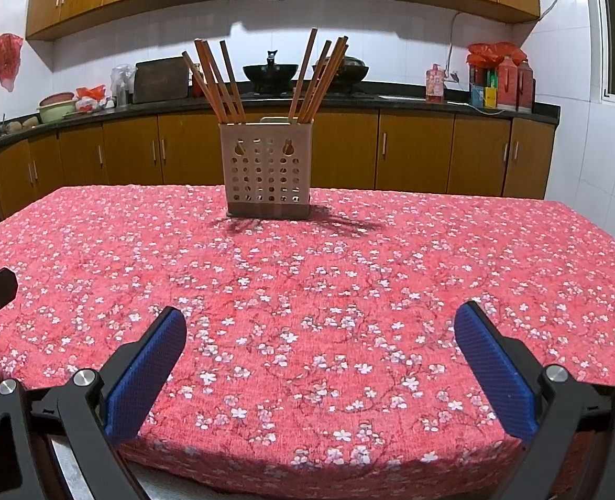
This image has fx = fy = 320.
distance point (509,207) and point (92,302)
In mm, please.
~700 millimeters
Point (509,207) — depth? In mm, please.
~555 millimeters
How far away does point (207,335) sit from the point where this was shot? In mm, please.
~266 millimeters
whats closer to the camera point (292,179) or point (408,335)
Point (408,335)
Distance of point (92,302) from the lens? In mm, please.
~285 millimeters
